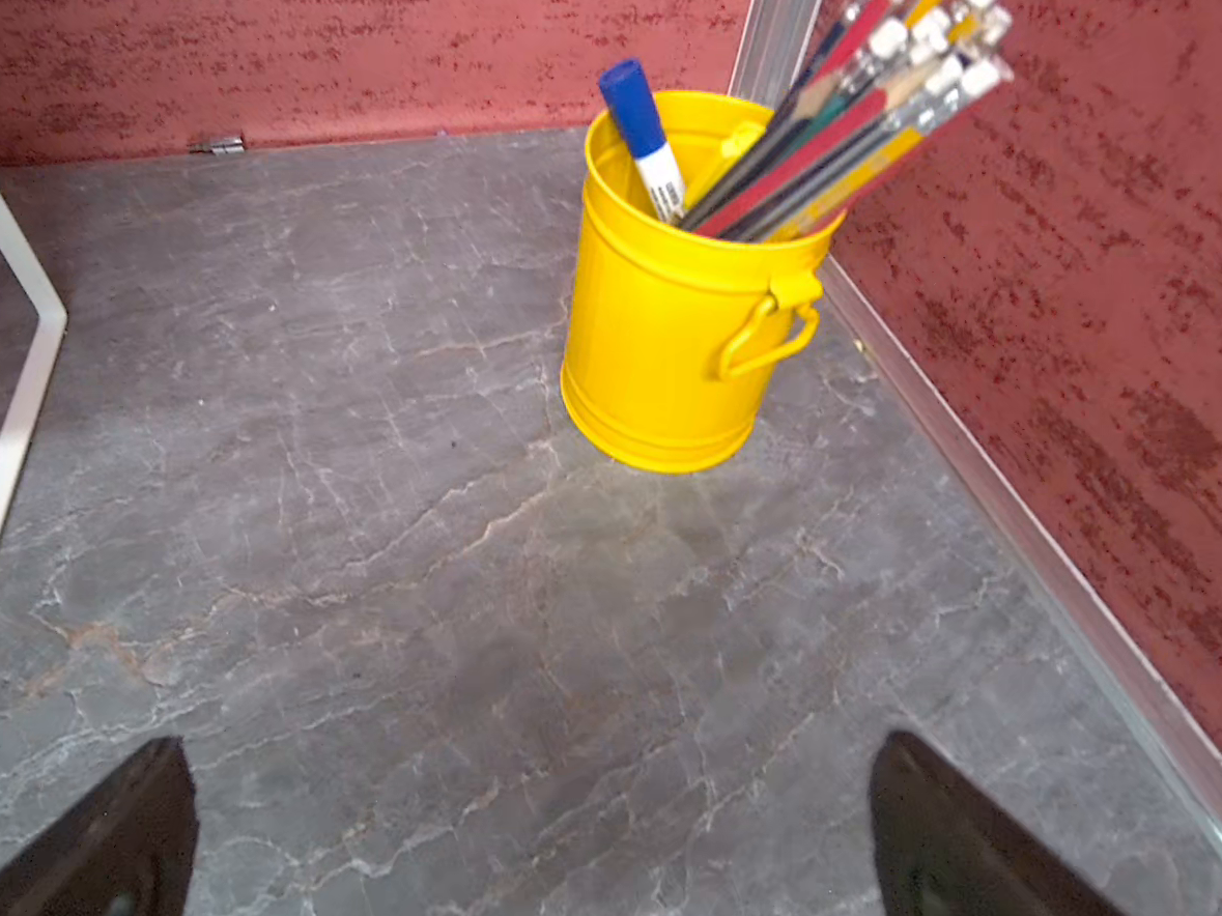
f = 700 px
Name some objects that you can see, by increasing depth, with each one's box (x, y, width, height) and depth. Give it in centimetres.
- pencil: [719, 57, 244, 184], 17.1 cm
- pencil: [786, 19, 123, 136], 17.7 cm
- pencil: [697, 70, 231, 169], 17.7 cm
- pencil: [678, 75, 162, 157], 18.6 cm
- pencil: [756, 58, 255, 183], 20.1 cm
- yellow metal bucket: [561, 92, 274, 382], 25.1 cm
- blue marker: [599, 59, 86, 165], 25.4 cm

